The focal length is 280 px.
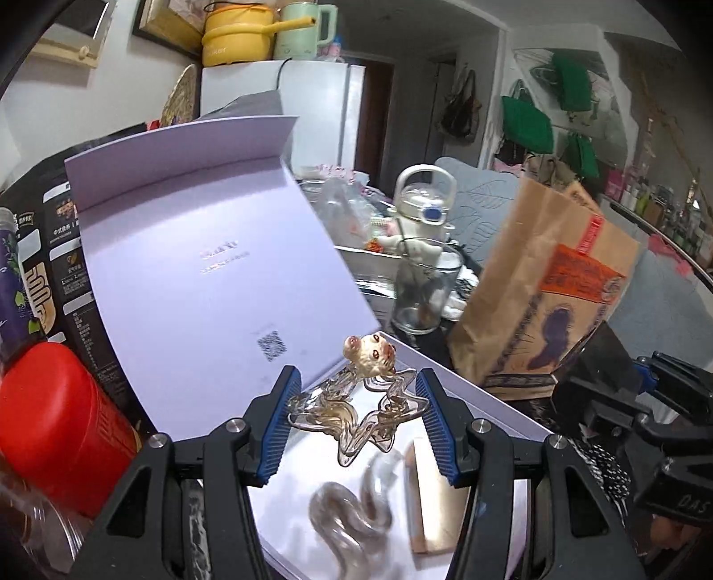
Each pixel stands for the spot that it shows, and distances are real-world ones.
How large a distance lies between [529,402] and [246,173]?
1.374 ft

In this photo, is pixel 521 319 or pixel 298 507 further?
pixel 521 319

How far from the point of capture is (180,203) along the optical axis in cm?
19.0

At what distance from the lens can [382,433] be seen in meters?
0.101

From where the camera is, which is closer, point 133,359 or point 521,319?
point 133,359

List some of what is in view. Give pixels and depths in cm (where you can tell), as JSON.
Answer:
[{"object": "small cream animal figurine", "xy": [370, 353], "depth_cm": 10.4}, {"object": "clear star-shaped glass dish", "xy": [357, 413]}, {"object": "red tin", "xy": [63, 428]}, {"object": "open white box", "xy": [473, 393], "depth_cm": 23.0}, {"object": "glass jar", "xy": [424, 290]}]

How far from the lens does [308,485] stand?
186 mm

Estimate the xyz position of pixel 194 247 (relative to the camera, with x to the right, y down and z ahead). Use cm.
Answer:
(-12.8, -3.5, 18.9)

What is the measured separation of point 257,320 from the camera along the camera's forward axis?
203mm

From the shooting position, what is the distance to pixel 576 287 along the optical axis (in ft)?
0.628

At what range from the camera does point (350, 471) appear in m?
0.201

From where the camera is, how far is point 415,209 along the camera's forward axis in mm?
383

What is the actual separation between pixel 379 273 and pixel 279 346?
16.0 centimetres

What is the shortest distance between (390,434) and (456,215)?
71.1cm

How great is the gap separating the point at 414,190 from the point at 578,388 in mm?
364

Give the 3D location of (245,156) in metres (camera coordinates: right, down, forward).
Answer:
(-0.112, -0.137, 0.238)

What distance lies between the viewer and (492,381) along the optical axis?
252 mm

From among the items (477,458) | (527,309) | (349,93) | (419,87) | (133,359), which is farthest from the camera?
(419,87)
